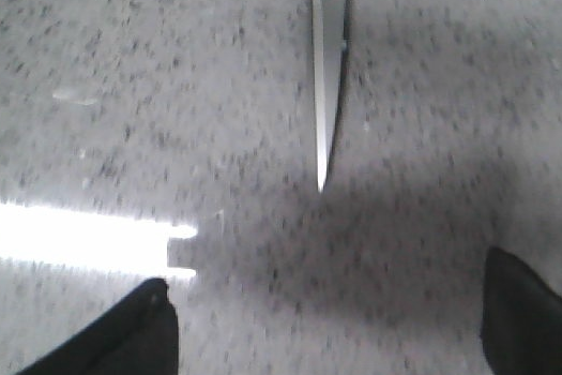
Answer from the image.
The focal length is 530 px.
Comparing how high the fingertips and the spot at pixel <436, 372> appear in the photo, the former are higher.
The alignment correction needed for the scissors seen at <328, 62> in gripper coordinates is 0.2 cm to the left and 3.8 cm up.
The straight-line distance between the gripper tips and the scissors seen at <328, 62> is 10.9 cm.
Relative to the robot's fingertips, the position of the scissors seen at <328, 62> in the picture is higher.
